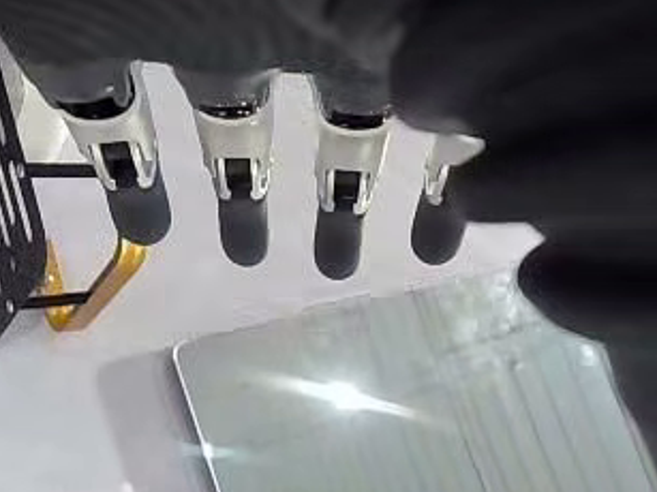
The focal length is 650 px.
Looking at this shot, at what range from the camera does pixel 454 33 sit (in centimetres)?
6.4

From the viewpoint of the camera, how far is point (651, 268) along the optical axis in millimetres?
63

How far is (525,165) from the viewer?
0.220ft

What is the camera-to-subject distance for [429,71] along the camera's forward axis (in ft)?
0.23

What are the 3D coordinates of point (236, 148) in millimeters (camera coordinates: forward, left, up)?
(160, 22, 23)

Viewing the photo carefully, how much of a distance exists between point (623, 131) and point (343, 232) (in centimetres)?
13.4

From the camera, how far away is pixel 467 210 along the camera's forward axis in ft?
0.26

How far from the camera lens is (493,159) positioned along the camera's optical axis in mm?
71

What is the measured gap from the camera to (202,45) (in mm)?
92

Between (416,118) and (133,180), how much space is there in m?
0.10

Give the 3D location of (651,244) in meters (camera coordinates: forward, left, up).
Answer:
(0.061, -0.030, 0.000)

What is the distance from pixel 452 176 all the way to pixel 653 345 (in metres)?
0.03

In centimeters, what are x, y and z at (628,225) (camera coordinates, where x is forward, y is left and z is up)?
(6.2, -2.8, 0.2)

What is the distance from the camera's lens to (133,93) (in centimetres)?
12.9

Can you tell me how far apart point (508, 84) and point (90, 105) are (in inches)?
3.49

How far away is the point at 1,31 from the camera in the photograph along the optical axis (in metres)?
0.10
